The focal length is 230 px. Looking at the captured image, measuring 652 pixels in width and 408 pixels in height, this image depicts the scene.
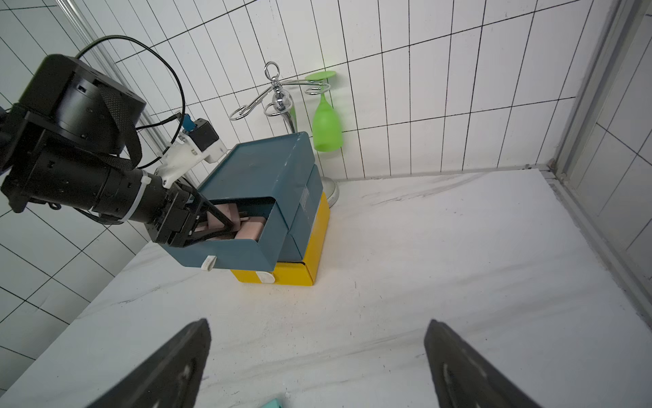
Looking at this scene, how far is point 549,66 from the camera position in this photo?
455 millimetres

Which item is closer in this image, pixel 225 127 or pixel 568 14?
pixel 568 14

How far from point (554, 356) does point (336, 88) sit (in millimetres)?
608

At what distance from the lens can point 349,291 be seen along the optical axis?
1.446 feet

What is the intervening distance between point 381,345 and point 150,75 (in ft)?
2.953

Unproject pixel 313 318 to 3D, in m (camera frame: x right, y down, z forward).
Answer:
(-0.009, 0.197, 0.422)

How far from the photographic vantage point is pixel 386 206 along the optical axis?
584 mm

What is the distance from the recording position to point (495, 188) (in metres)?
0.531

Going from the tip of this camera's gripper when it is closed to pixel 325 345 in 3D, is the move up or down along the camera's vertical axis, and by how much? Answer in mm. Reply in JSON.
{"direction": "down", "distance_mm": 170}

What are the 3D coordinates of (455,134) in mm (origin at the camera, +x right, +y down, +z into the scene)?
(350, -166, 580)

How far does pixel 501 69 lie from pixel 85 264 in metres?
1.145

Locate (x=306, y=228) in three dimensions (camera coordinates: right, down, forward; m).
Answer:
(-0.022, 0.044, 0.443)

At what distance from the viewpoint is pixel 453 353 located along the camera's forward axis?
0.077 meters

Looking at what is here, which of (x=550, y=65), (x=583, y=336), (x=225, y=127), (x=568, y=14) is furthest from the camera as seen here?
(x=225, y=127)

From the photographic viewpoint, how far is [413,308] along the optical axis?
0.388 m

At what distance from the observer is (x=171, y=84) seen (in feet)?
2.277

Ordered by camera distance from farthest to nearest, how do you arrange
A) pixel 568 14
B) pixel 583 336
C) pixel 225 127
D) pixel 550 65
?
1. pixel 225 127
2. pixel 550 65
3. pixel 568 14
4. pixel 583 336

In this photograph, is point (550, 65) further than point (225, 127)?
No

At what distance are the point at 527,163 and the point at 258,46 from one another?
735 mm

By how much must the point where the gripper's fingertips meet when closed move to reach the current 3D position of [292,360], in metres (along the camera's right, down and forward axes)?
(-0.043, 0.192, 0.284)

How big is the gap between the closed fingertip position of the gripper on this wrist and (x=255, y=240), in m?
0.249

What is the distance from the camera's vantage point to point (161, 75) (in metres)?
0.685

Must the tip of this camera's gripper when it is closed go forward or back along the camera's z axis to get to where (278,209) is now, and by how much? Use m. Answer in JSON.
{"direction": "forward", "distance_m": 0.260}

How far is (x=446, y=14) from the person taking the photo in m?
0.446

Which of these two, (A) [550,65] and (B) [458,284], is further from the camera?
(A) [550,65]

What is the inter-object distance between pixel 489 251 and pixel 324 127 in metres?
0.442

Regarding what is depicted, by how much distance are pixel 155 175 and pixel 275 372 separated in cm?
33.1
